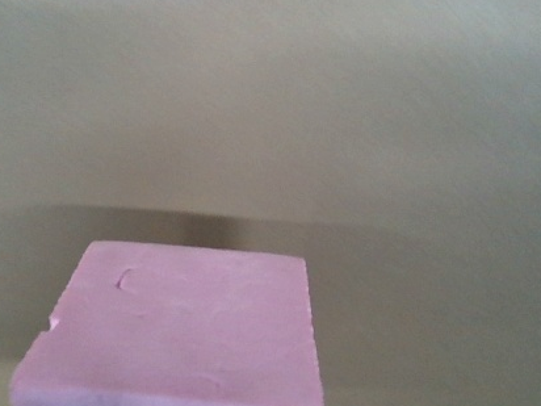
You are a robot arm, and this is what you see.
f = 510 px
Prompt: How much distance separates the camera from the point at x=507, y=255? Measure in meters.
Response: 0.202 meters

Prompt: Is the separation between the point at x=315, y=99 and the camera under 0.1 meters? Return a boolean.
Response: false

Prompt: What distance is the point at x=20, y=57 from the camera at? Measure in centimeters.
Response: 16.6 centimeters

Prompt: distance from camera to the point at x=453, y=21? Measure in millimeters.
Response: 172 millimeters

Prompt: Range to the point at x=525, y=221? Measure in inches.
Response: 7.8 inches

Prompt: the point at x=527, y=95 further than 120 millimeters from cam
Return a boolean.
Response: true

